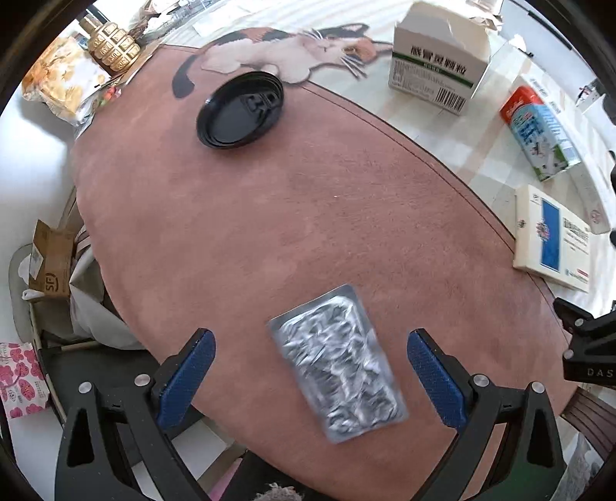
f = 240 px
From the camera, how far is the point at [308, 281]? 15.6cm
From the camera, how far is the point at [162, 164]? 19.3cm
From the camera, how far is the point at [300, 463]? 14.0cm
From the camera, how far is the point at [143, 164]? 20.0cm
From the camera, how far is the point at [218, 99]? 17.4cm
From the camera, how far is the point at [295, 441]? 14.4cm
